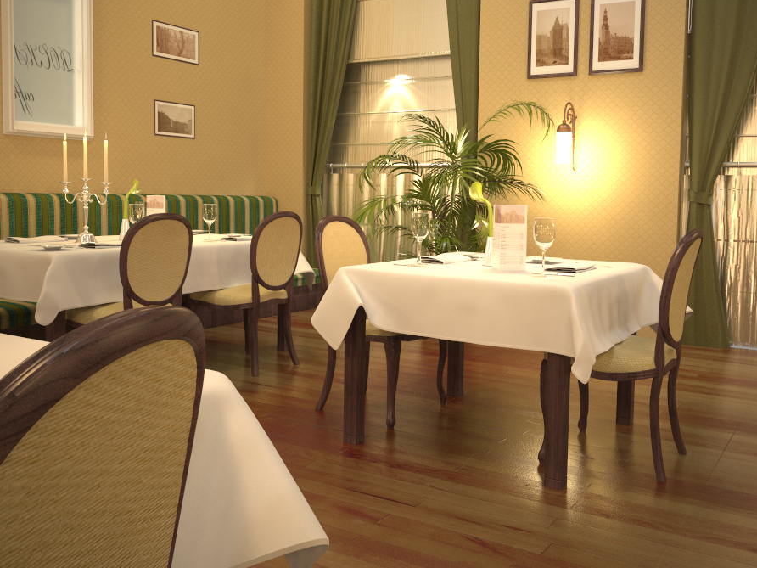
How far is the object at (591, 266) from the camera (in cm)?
341.5
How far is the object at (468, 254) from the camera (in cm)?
376.5
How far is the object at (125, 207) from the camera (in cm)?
460.1
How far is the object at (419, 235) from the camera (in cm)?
333.8
